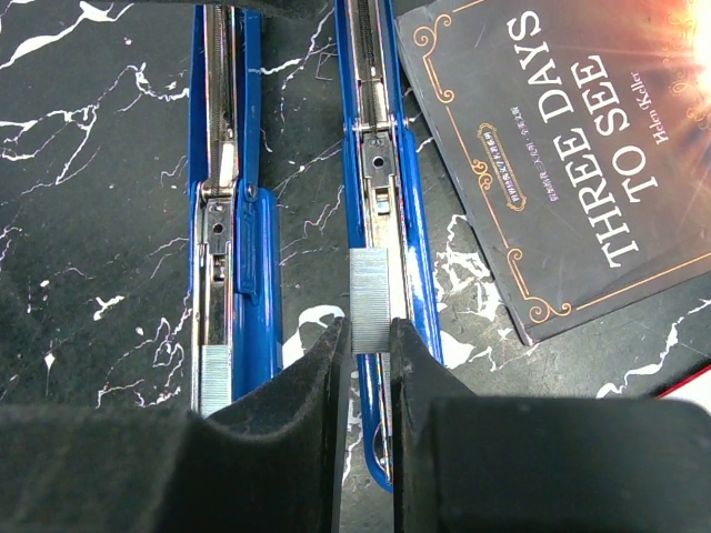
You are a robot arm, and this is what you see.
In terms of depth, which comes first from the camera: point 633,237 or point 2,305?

Point 633,237.

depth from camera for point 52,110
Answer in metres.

0.238 m.

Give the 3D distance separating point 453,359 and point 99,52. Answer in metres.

0.218 m.

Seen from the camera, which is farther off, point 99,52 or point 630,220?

Point 99,52.

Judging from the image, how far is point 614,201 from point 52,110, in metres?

0.257 m.

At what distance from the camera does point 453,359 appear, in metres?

0.199 m.

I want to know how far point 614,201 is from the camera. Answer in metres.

0.188 m.

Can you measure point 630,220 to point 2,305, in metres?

0.276 m.

